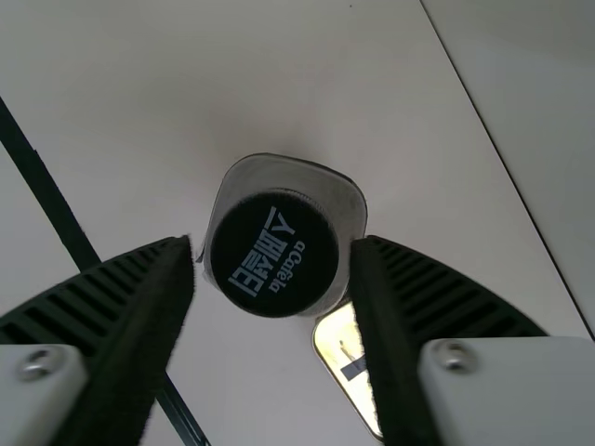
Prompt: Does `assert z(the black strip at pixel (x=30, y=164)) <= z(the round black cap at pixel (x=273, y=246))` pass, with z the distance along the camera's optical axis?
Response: no

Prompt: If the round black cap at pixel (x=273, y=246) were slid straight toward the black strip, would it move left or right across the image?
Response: left

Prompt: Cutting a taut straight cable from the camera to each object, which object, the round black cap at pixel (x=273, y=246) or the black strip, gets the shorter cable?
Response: the round black cap

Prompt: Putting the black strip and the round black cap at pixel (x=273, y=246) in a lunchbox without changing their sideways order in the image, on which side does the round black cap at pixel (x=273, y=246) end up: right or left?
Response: right

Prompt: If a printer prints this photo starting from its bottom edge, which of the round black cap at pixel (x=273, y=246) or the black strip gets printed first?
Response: the round black cap

